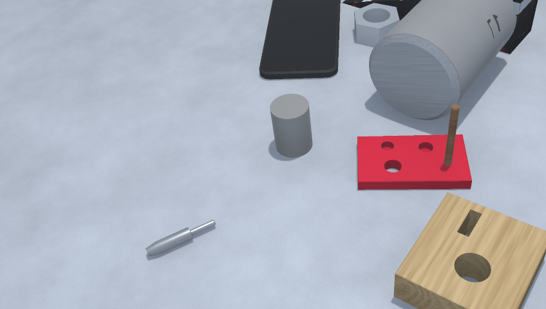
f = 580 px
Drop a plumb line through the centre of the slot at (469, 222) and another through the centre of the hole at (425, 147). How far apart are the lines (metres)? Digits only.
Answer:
0.08
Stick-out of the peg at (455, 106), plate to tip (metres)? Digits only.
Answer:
0.05
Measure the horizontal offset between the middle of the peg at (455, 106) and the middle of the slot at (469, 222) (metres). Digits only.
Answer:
0.07
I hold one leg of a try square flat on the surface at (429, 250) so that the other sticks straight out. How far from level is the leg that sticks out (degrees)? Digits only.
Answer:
90
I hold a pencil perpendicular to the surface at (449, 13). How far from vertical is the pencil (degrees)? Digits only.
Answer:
10
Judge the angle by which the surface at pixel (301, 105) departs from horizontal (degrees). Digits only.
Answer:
0
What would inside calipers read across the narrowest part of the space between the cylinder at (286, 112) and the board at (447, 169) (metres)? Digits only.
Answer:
0.03
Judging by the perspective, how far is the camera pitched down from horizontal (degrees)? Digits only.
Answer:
44
